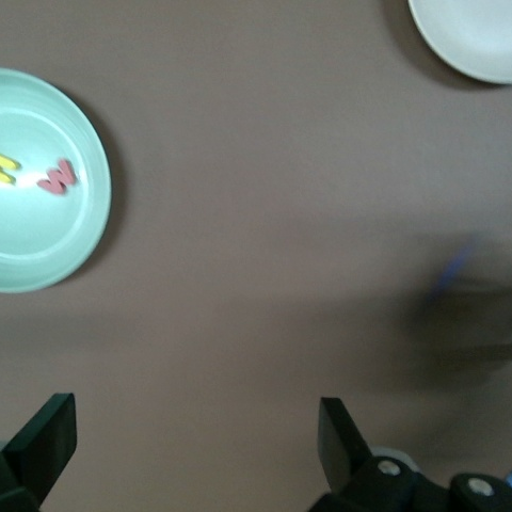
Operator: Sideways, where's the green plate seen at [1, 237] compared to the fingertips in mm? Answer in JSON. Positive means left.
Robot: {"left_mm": 207}
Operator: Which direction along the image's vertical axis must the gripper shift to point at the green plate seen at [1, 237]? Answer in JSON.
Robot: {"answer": "up"}
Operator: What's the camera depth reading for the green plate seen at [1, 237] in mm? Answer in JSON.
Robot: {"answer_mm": 401}
